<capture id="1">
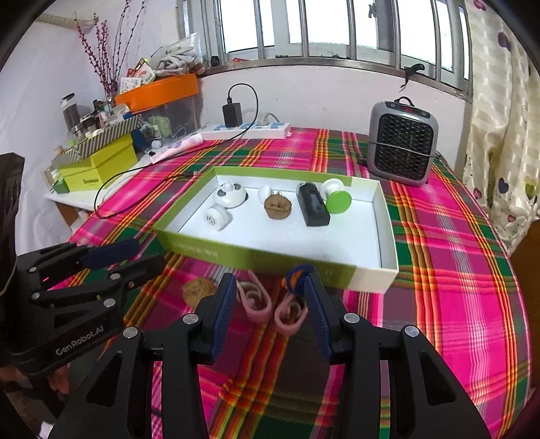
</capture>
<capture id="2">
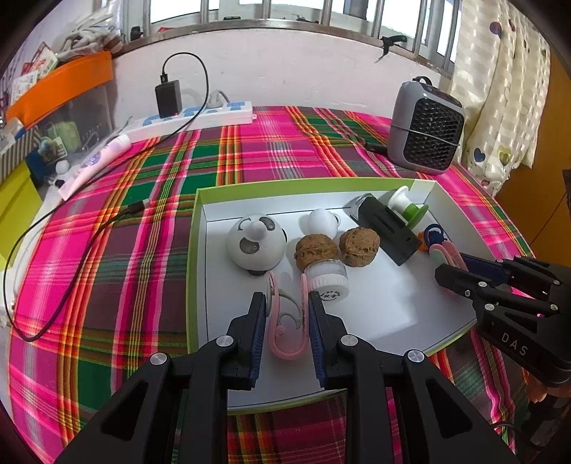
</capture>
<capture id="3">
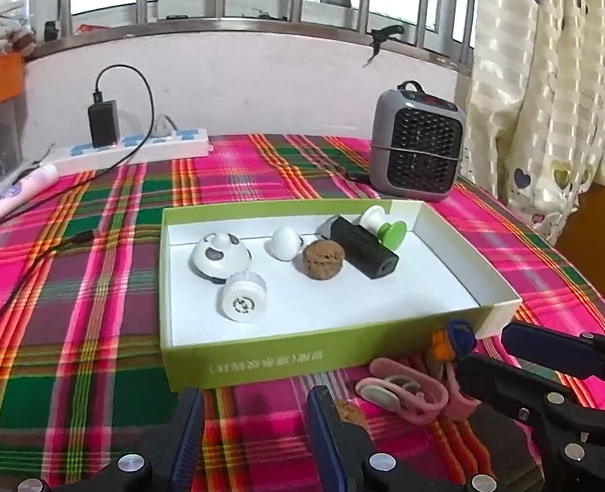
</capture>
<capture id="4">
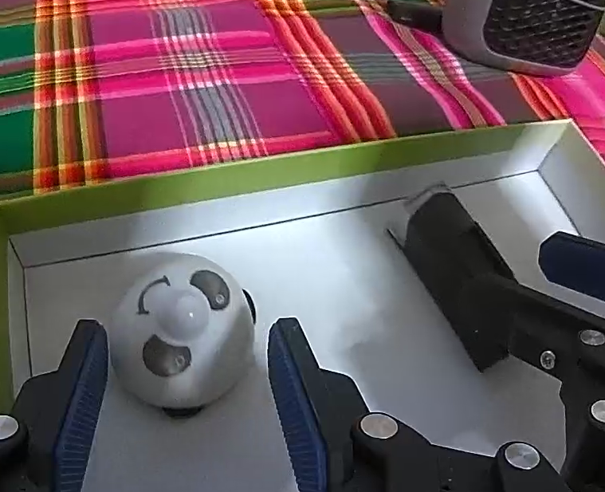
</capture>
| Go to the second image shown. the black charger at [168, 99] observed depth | 11.1 inches. |
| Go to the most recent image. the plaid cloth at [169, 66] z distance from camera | 8.6 inches. |
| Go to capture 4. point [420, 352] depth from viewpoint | 6.4 inches. |
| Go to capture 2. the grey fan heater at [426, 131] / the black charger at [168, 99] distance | 16.0 inches. |
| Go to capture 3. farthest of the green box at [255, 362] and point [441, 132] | Point [441, 132]. |
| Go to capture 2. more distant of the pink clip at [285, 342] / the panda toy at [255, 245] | The panda toy. |
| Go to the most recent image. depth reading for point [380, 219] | 7.5 inches. |
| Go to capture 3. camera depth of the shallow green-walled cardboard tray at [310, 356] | 6.8 inches. |
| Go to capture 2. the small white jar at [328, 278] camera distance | 4.8 inches. |
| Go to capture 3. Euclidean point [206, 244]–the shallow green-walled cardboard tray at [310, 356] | 4.5 inches. |
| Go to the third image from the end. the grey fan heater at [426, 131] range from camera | 8.7 inches. |
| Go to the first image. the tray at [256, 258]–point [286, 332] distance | 2.7 inches. |
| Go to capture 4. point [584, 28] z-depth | 10.0 inches. |
